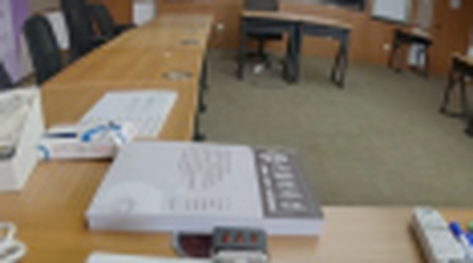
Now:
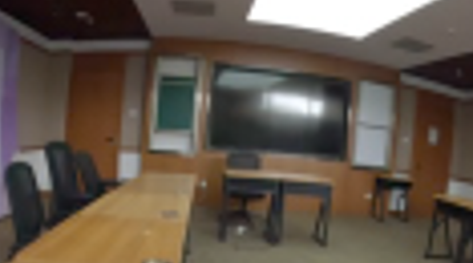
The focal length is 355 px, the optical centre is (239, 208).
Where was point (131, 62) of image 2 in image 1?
out of view
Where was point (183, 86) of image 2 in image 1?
out of view
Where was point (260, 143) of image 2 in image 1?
out of view
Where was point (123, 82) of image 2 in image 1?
out of view
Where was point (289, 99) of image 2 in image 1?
out of view
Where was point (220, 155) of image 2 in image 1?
out of view
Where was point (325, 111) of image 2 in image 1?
out of view
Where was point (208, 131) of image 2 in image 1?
out of view
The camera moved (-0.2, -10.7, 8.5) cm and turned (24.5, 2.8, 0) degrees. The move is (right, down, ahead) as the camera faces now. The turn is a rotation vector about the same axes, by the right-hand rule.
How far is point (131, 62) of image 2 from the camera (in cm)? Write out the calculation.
Match in image 1: out of view, so can't triangulate
Depth ≈ 513.7 cm
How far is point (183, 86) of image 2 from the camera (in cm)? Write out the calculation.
Match in image 1: out of view, so can't triangulate
Depth ≈ 520.6 cm
